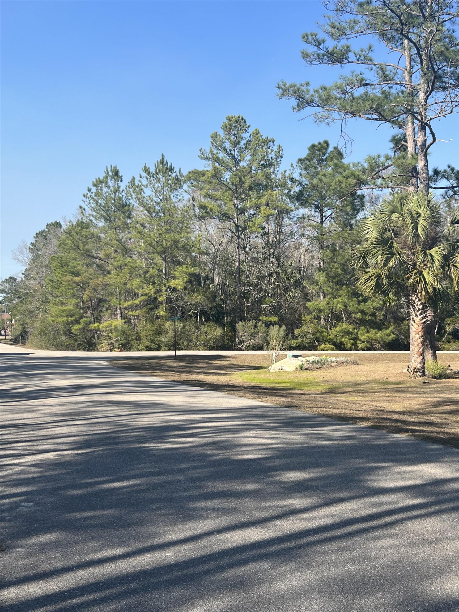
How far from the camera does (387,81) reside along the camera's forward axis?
68.5 feet

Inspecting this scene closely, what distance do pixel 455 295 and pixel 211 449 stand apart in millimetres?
16101

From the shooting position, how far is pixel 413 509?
4.28 metres

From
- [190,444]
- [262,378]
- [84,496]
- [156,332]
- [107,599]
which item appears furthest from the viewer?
[156,332]

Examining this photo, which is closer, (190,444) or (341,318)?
(190,444)

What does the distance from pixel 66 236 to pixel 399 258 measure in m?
37.6

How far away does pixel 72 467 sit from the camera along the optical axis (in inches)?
217

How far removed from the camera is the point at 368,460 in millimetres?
5914

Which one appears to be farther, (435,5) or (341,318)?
(341,318)

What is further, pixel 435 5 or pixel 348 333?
pixel 348 333

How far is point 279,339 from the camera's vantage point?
95.0ft

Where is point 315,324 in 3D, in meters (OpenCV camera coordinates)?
(6.13, 1.32, 36.78)

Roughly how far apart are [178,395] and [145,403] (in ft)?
5.20

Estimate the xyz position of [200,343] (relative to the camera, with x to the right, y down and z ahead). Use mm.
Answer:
(-2009, 2591, 35281)

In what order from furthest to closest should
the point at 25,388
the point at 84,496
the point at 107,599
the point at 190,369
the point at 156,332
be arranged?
the point at 156,332 > the point at 190,369 > the point at 25,388 > the point at 84,496 > the point at 107,599

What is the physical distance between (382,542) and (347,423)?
4968mm

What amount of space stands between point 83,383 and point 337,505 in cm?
1063

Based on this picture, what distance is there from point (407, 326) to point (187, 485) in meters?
34.1

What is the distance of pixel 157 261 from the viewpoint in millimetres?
39375

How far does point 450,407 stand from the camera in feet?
35.9

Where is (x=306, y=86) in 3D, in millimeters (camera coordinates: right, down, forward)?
(3053, -8725, 20531)

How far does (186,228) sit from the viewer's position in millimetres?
38688

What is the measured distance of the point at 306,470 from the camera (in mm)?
5414
